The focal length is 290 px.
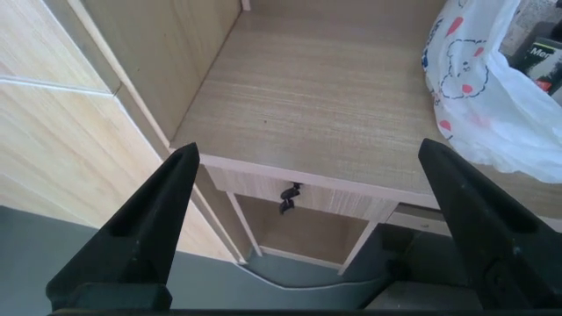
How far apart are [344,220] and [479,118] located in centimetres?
66.3

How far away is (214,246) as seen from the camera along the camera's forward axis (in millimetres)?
777

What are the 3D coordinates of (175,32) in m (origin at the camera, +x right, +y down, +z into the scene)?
(-0.132, -0.167, 0.359)

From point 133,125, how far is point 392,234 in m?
0.948

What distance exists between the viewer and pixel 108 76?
0.916ft

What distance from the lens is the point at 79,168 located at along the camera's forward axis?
484mm

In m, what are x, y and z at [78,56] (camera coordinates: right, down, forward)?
(-0.178, -0.096, 0.252)

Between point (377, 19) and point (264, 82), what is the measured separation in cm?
26.2

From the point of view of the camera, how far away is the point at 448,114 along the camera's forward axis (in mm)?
344

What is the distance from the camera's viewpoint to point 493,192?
0.308 feet

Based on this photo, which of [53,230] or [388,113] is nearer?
[388,113]

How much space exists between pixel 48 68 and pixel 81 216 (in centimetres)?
64.9

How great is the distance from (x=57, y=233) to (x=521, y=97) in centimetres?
144.3

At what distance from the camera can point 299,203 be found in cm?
47.0

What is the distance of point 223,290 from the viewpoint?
3.131ft

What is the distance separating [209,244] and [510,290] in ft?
2.477

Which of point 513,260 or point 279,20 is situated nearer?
point 513,260

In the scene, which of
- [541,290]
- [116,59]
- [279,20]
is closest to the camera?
[541,290]

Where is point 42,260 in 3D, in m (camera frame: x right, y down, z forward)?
(-0.891, 0.357, 1.074)

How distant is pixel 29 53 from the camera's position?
0.860 feet

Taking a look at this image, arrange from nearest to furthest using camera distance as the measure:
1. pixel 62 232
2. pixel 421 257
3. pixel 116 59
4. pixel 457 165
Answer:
pixel 457 165
pixel 116 59
pixel 421 257
pixel 62 232

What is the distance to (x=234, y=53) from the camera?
19.04 inches

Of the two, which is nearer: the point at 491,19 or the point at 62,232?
the point at 491,19
